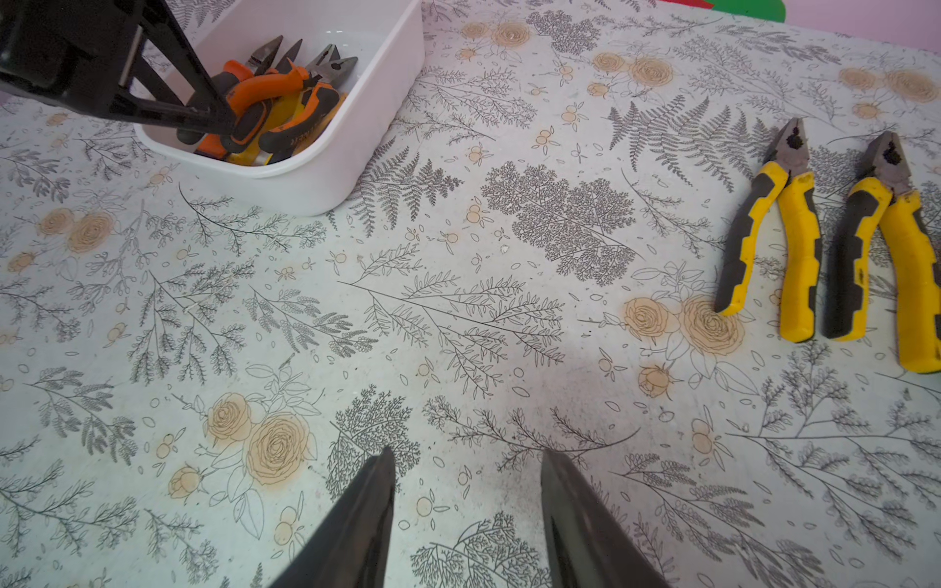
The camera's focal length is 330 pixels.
1. By how much, and which way, is the white storage box at (374,29) off to the side of the gripper? Use a full sentence.
Compared with the fingertips, the white storage box at (374,29) sits off to the side by 0.094 m to the left.
2. What's the end-effector-frame vertical offset between the gripper's line and the white storage box at (374,29)? Use a full sentence.
To line the gripper up with the white storage box at (374,29) in its own frame, it must move 0.158 m up.
3. Depth estimate for the white storage box at (374,29), please. Use a full sentence.
The depth at the white storage box at (374,29) is 0.337 m.
